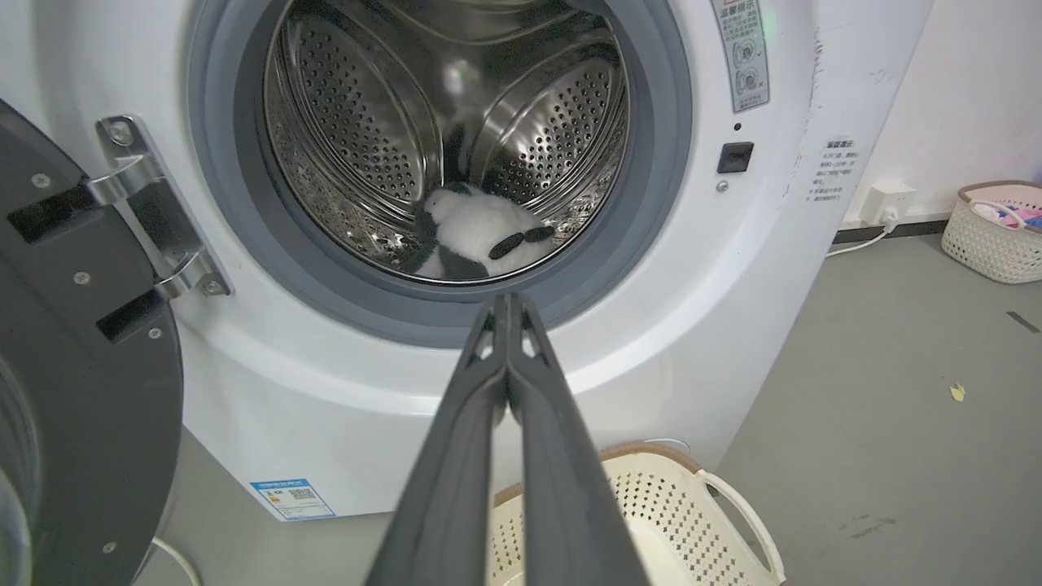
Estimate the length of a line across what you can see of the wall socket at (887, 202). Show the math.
Actual size ≈ 10.4 cm
Opposite edges: (878, 225), (896, 183)
Size in pixels = √((896 - 878)² + (225 - 183)²) = 46 px
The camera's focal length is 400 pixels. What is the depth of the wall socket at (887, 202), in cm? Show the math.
Distance = focal length · actual size / size in pixels = 400 · 10.4 / 46 = 90.4 cm
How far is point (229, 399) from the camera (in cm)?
37.5
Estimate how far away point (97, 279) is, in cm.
23.4
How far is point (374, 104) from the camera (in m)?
0.601
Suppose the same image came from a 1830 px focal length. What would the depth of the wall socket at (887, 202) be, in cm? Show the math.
Distance = focal length · actual size / size in pixels = 1830 · 10.4 / 46 = 413.7 cm
